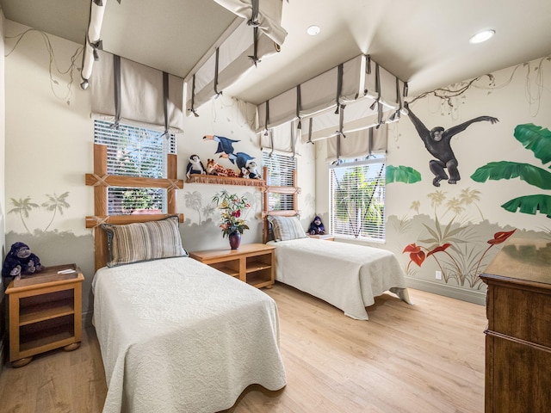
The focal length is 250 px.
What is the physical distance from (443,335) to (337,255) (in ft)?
4.06

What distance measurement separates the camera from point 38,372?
1.79 m

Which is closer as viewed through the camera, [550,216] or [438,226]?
[550,216]

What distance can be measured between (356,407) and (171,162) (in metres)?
2.88

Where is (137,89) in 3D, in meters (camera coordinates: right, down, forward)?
(-1.41, -1.19, 2.57)

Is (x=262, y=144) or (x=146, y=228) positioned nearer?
(x=146, y=228)

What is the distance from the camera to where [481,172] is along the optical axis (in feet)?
9.91

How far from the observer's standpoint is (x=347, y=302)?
2.71 metres

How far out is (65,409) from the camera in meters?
1.47

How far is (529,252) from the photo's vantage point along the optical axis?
138cm

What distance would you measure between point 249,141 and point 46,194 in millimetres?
2455

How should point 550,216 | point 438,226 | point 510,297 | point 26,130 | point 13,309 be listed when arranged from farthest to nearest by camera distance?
point 438,226
point 550,216
point 26,130
point 13,309
point 510,297

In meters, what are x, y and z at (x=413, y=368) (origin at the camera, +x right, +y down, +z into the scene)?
(1.03, 1.21, 1.87)

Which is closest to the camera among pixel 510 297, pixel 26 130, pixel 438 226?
pixel 510 297

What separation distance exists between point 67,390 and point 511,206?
436cm

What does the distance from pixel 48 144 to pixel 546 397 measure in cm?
352

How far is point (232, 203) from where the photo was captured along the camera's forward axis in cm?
349

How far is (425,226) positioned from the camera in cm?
348

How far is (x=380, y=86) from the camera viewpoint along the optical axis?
2.53 m

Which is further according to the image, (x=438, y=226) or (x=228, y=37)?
(x=438, y=226)

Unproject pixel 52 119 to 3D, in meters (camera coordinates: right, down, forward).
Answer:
(-2.05, -0.80, 2.30)

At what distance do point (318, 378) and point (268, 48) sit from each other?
7.51 feet

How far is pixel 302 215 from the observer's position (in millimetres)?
4746
